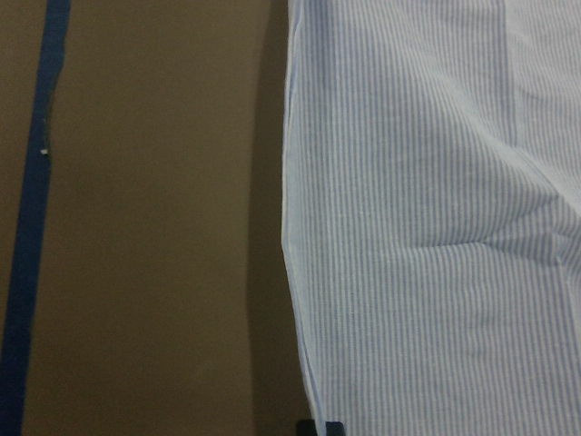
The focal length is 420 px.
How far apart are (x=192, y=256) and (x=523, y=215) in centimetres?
14.4

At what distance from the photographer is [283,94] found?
19.4cm

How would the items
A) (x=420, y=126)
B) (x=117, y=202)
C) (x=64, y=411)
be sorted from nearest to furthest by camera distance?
(x=64, y=411) < (x=117, y=202) < (x=420, y=126)

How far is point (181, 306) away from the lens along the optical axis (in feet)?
0.547

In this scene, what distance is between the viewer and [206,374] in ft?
0.532

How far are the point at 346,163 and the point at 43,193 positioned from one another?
0.416 feet

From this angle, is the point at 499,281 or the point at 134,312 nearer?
the point at 134,312

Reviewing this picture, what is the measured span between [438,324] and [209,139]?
126 millimetres

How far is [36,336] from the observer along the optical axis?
0.157 meters

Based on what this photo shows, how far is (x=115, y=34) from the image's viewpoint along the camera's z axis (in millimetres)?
190

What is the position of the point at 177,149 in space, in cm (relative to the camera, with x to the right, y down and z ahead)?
(-4.9, -3.1, 18.2)

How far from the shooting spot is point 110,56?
0.614ft

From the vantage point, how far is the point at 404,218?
18.5 cm

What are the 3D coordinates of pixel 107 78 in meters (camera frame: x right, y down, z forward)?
(-0.080, -0.062, 0.185)

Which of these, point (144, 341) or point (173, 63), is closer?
point (144, 341)

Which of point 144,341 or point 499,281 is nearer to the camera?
point 144,341

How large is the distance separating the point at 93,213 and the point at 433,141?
149mm

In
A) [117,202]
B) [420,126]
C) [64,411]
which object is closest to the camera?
[64,411]

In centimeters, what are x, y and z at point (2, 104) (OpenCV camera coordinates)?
(-12.1, -4.8, 17.5)

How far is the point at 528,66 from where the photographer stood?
21.7 centimetres

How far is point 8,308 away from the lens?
158mm

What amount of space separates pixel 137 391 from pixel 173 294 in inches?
1.47

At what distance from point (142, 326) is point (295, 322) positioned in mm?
60
